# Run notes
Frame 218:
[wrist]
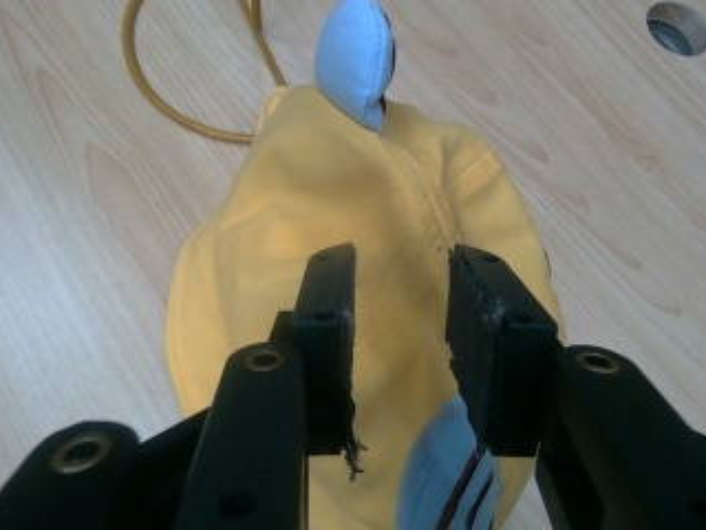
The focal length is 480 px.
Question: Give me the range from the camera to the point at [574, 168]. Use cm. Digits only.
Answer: 29.9

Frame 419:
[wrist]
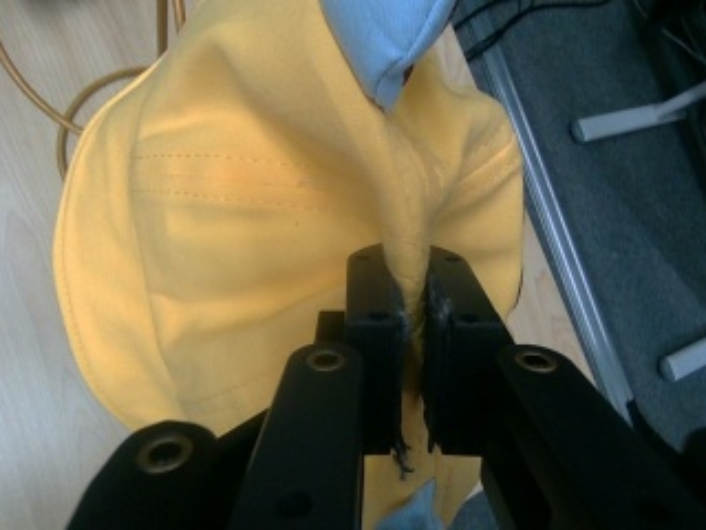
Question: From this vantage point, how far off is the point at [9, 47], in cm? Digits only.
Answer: 38.7

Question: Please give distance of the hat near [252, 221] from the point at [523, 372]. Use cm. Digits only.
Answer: 8.3

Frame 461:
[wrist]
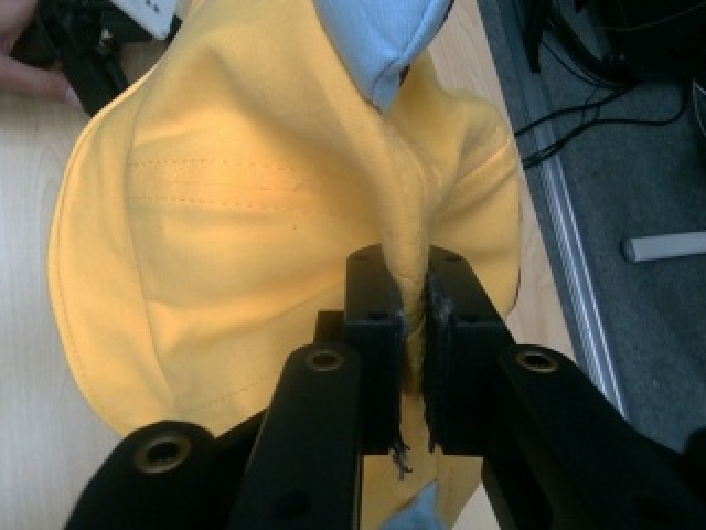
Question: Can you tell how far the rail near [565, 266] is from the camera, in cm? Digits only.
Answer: 134.5

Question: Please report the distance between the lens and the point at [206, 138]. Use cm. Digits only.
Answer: 12.9

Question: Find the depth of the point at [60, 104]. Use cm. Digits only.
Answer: 40.0

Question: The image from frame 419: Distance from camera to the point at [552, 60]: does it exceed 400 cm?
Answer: No.

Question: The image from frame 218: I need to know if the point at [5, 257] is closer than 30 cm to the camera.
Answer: Yes.

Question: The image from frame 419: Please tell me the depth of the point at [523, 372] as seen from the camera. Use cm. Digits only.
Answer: 6.9

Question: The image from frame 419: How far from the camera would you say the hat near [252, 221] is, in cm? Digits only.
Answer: 12.9

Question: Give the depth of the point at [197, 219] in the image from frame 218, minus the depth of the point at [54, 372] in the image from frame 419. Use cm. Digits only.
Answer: -10.0

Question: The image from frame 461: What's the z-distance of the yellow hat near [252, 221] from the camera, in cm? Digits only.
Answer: 12.7

